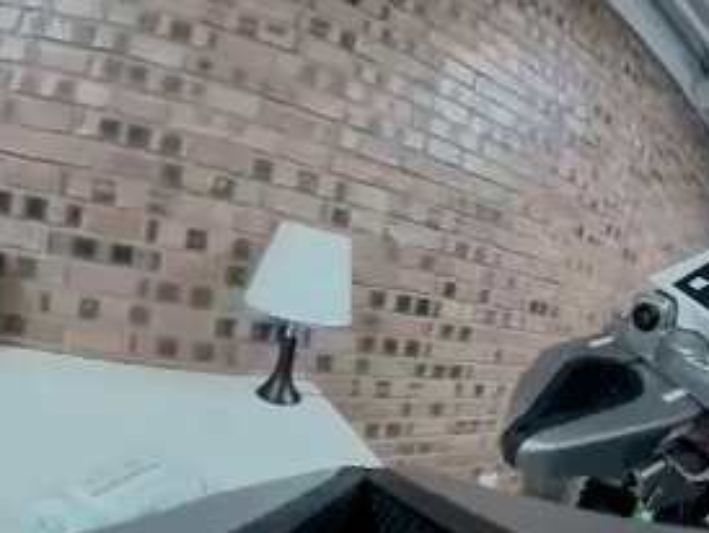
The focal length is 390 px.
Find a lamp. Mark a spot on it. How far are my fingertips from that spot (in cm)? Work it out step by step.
Where the fingertips would meet: pixel (380, 462), depth ≈ 11.0 cm
Lamp: pixel (304, 278), depth ≈ 71.7 cm
Ahead = object depth - fingertip depth = 71.7 - 11.0 = 60.7 cm
Right of the fingertips ≈ -10.1 cm
Down from the fingertips ≈ -6.2 cm
Total distance = √(ahead² + right² + down²) = √(60.7² + (-10.1)² + (-6.2)²) = 61.8 cm
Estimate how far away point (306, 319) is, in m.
0.711
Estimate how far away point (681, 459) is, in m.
0.182
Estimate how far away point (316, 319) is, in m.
0.721
